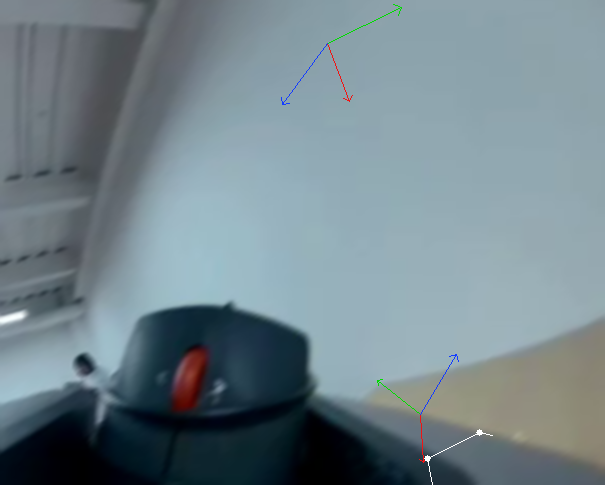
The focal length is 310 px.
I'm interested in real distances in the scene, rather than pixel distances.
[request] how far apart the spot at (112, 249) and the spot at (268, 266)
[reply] roughly 1.91 m
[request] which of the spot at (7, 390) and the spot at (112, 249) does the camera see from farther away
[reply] The farther one is the spot at (7, 390).
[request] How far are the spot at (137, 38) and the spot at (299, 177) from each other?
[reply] It's about 1.15 m.
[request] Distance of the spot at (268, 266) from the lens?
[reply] Roughly 1.29 m.
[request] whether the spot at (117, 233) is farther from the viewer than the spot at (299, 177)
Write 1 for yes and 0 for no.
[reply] 1
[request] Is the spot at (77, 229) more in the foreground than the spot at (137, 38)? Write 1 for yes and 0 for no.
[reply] 0
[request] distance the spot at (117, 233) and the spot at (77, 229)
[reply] 1.09 m
